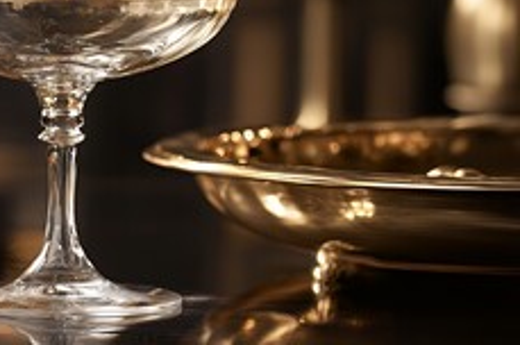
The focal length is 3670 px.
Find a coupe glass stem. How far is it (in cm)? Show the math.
Position in the image: (62, 187)
Edges: (60, 282), (62, 85)
Apparent size = √((62 − 60)² + (282 − 85)²) = 197 px
Actual size ≈ 5.6 cm
Distance = focal length × actual size ÷ apparent size = 3670 × 5.6 ÷ 197 = 104.3 cm
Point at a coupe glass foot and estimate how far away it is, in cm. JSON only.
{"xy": [64, 303], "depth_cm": 101.3}
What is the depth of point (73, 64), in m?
1.025
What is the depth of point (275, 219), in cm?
106.0
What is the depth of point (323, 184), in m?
1.040
